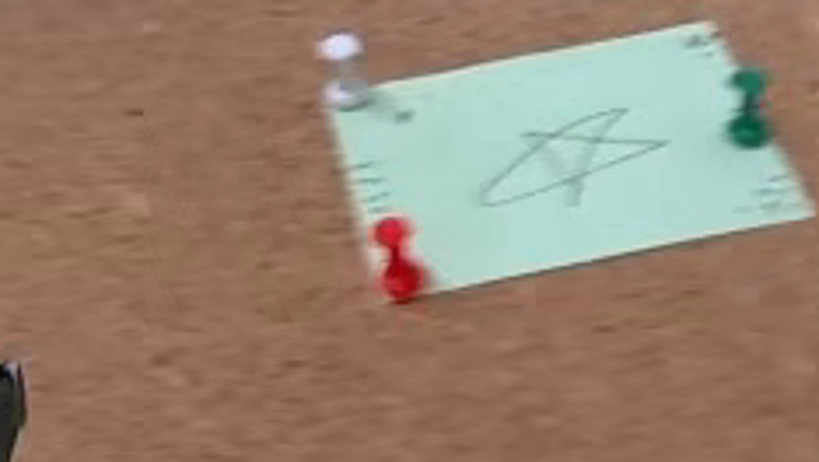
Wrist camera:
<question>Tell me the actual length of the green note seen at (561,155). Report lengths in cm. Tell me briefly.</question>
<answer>Best guess, 7.6 cm.</answer>
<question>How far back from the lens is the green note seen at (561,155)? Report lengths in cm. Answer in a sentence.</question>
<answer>The depth is 24.8 cm.</answer>
